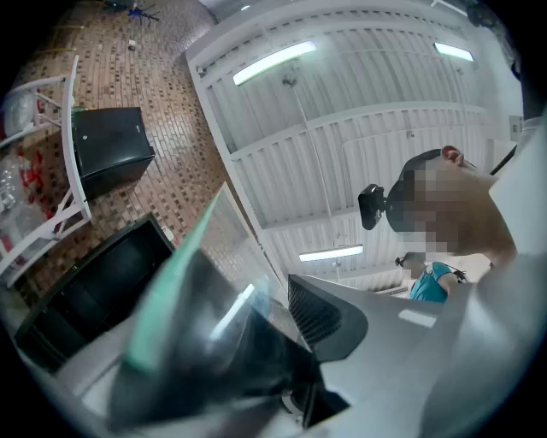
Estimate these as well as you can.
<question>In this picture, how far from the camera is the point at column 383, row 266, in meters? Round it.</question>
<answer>Somewhere near 2.50 m.</answer>
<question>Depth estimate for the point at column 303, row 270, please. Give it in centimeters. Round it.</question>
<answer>It's about 314 cm away.</answer>
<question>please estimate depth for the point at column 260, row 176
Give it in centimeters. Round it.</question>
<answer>The point at column 260, row 176 sits about 226 cm away.</answer>
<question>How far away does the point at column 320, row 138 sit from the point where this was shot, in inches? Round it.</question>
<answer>68 in.</answer>
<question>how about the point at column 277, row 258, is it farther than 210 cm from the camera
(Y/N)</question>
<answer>Y.</answer>
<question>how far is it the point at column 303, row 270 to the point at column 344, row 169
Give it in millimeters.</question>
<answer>Roughly 2544 mm in a straight line.</answer>
